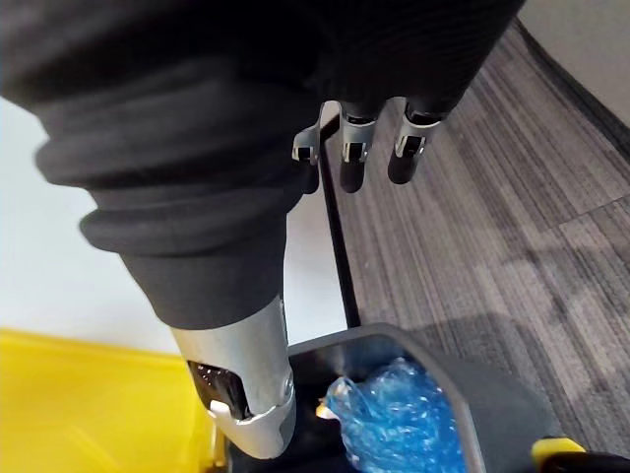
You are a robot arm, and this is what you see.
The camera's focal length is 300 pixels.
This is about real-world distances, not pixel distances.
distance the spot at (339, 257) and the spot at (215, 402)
They're about 80.4 centimetres apart.

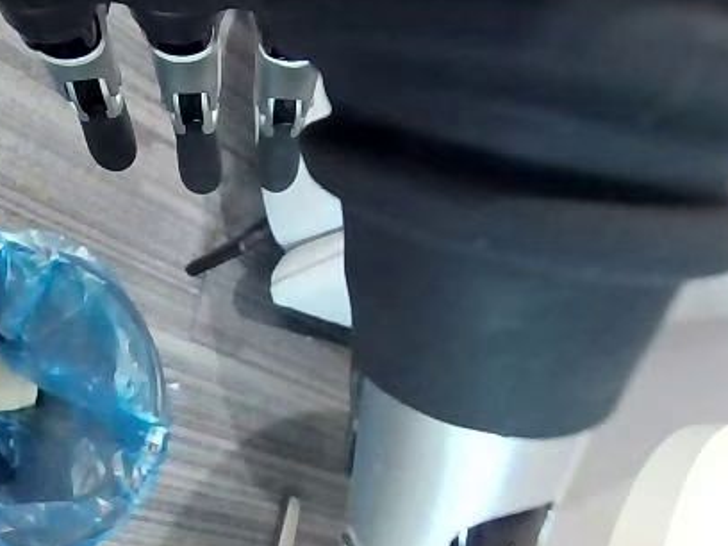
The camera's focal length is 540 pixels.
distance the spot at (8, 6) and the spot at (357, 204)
They're about 7.0 centimetres apart.

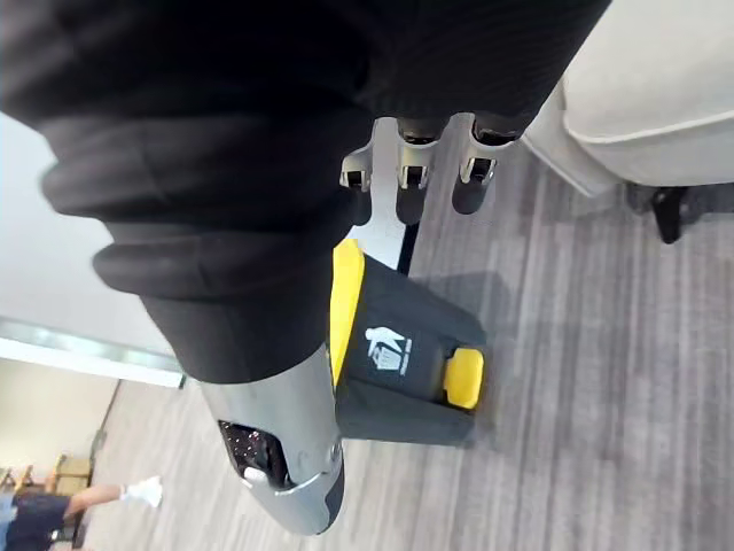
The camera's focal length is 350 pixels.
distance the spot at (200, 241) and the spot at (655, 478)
They're about 70.6 centimetres apart.

